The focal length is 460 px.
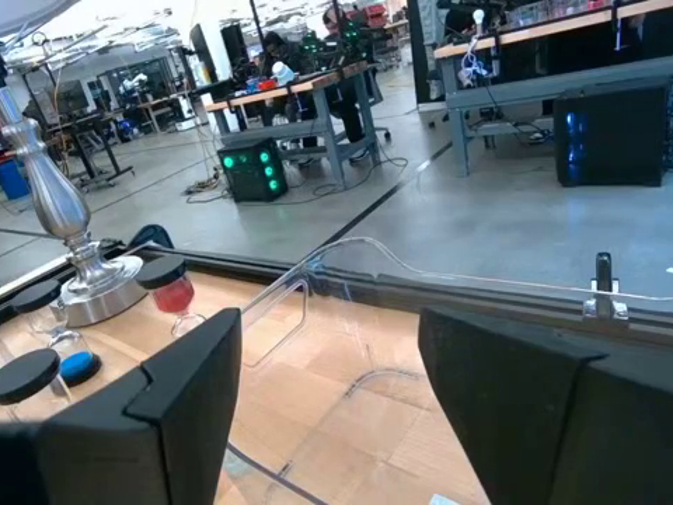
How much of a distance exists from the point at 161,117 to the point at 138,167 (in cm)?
64.7

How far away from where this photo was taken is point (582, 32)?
2.791 metres

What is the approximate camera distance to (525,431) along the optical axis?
7.1 centimetres

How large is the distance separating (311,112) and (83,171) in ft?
8.996

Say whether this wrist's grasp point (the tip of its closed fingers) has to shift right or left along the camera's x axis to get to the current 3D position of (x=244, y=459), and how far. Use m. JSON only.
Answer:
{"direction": "left", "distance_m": 0.062}

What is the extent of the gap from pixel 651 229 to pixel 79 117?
449.0 centimetres

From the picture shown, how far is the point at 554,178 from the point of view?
2768 mm

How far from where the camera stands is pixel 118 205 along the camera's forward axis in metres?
4.502

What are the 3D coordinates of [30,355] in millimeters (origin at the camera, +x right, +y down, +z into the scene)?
(-210, 71, 291)

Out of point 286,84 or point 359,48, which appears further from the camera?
point 359,48

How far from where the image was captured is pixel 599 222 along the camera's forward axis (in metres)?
2.179

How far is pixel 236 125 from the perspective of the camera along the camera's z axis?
13.377 ft

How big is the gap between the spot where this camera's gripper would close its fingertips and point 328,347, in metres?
0.291

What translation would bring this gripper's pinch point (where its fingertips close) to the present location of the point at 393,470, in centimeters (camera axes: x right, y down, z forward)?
(3.3, 11.1, 16.2)

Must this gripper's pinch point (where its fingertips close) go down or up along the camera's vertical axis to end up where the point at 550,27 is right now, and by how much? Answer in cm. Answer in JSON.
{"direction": "up", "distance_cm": 125.1}

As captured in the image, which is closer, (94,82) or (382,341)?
(382,341)

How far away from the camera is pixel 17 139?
19.39 inches

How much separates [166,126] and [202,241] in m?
2.147

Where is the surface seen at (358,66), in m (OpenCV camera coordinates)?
(0.151, -1.358, 3.337)

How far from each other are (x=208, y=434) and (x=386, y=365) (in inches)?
11.60

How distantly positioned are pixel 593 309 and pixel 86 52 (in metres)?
4.580

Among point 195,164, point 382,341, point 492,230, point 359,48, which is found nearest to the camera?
point 382,341

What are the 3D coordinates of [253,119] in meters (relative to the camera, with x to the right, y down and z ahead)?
(-0.743, -1.171, 3.958)

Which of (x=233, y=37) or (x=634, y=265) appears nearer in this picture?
(x=634, y=265)

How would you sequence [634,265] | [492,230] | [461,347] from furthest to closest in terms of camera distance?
[492,230], [634,265], [461,347]

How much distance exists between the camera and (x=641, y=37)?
2588 millimetres

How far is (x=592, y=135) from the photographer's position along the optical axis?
2.407 meters
